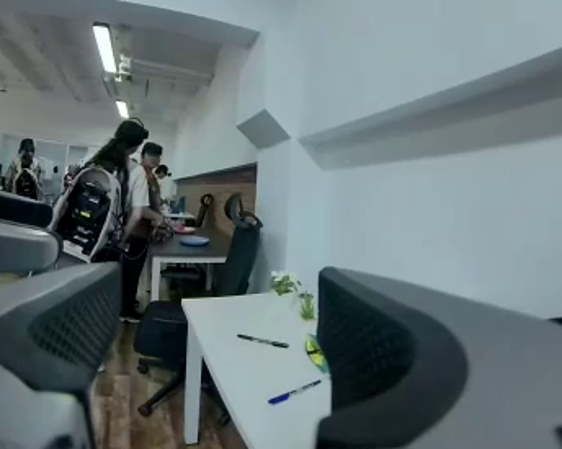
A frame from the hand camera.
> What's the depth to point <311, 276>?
133 cm
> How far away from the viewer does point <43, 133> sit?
312 cm
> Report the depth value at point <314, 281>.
134 cm
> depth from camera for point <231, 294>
122 cm
